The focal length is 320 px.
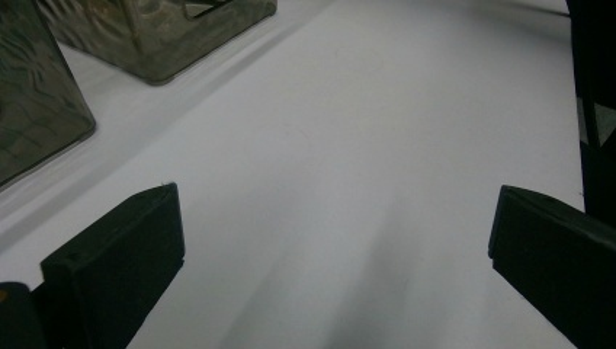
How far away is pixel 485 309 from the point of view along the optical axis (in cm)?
14.1

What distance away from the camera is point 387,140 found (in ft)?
0.67

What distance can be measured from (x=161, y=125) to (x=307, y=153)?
8.9cm

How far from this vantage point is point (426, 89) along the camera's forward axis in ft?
0.80

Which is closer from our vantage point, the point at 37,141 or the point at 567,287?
the point at 567,287

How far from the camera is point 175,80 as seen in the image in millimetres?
217

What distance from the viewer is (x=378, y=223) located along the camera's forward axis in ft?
0.54

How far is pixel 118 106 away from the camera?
19.6 centimetres

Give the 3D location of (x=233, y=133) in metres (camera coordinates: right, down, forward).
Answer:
(-0.046, -0.025, 0.192)

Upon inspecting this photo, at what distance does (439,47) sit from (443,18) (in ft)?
0.21

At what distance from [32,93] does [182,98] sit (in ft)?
0.26

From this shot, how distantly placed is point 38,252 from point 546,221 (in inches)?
7.20

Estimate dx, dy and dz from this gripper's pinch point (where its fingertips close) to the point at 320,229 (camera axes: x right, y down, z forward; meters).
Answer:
(-0.004, 0.020, 0.044)

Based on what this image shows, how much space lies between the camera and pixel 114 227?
0.06 meters

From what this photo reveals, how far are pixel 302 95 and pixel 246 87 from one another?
0.04 metres

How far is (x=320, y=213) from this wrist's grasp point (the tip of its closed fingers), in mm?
52

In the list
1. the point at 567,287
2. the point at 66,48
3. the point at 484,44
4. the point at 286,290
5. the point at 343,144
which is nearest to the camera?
the point at 567,287

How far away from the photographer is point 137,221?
67mm

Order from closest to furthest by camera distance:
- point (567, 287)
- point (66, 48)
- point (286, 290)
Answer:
point (567, 287), point (286, 290), point (66, 48)

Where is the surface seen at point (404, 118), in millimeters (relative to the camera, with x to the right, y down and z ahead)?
(67, -39, 218)

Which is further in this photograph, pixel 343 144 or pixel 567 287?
pixel 343 144

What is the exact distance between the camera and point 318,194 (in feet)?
0.56

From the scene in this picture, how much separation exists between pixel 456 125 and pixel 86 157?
230 mm

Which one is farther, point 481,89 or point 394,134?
point 481,89

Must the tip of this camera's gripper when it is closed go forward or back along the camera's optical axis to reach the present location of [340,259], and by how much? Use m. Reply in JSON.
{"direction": "forward", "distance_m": 0.035}

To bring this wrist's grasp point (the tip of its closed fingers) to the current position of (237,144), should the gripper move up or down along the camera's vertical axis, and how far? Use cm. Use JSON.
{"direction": "up", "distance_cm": 2.5}

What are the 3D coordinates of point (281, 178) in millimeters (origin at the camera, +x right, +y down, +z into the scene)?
(-15, 2, 175)
